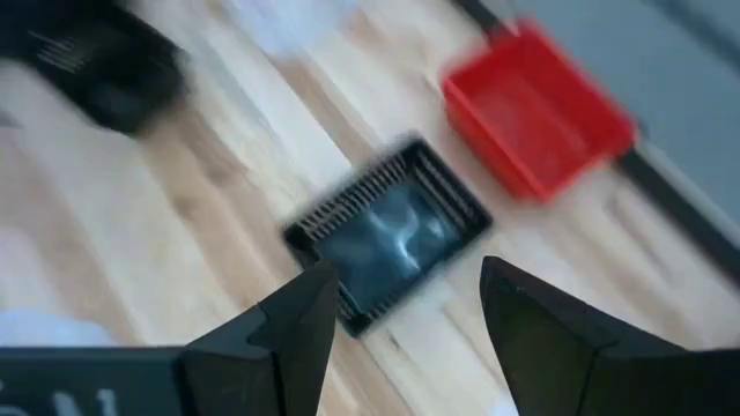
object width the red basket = 0.161 m
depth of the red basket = 0.412 m
